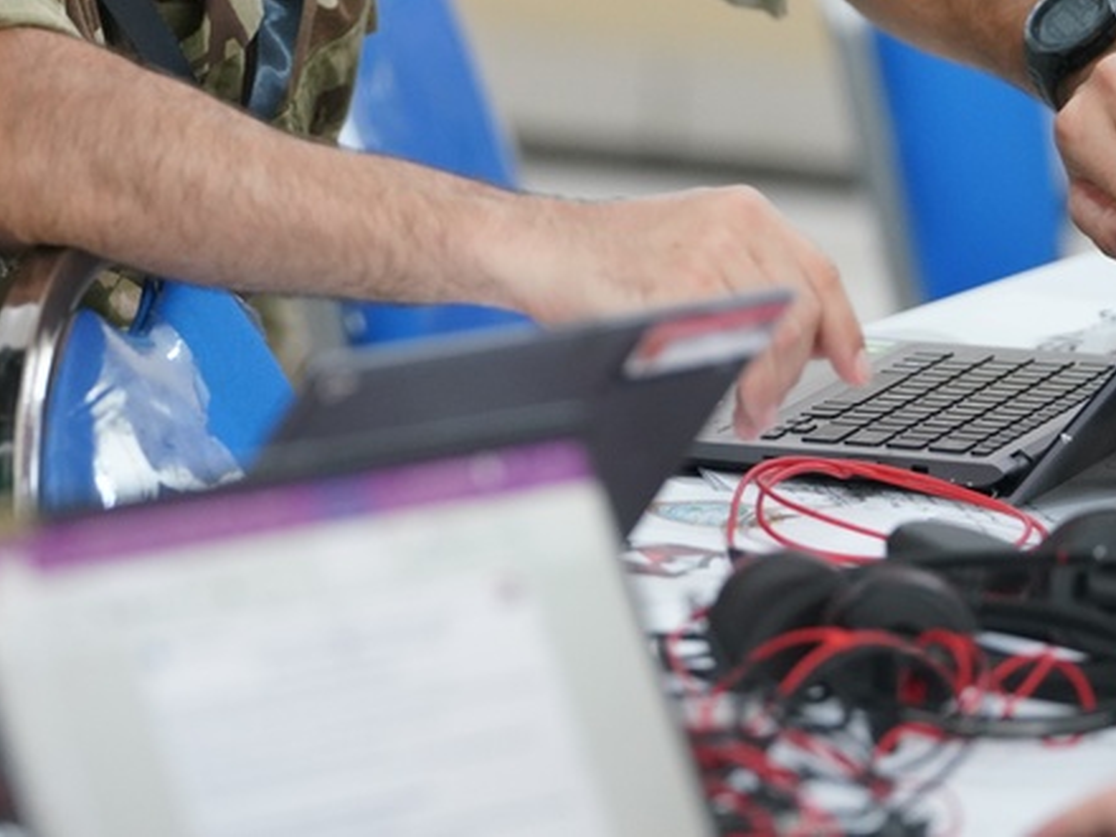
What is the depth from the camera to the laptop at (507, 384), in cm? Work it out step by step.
Edge pixels: (247, 472), (719, 407)
True span parallel to the image plane ≈ 19.1 cm
Span in the image = √((719 − 247)² + (472 − 407)²) = 476 px
Focal length ≈ 8050 px
Distance = focal length × true span ÷ span in the image = 8050 × 19.1 ÷ 476 = 323.0 cm
